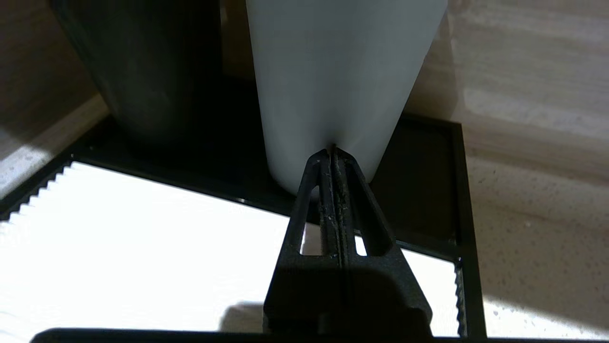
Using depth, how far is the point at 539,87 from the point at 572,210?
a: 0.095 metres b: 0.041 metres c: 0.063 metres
a: 0.095 metres
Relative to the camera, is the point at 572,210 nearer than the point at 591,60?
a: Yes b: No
b: No
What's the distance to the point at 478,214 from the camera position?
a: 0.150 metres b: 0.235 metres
b: 0.235 metres
